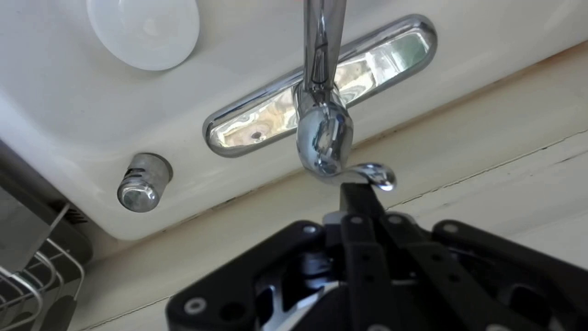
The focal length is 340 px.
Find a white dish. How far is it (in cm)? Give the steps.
Pixel: (144, 32)
Edges: (96, 35), (198, 35)
Apparent span = 198 - 96 = 102 px
Actual span ~ 13.0 cm
Depth = focal length * actual span / apparent span = 340 * 13.0 / 102 = 43.3 cm
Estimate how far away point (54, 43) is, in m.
0.40
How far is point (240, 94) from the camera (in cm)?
34.6
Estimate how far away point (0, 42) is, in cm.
34.5
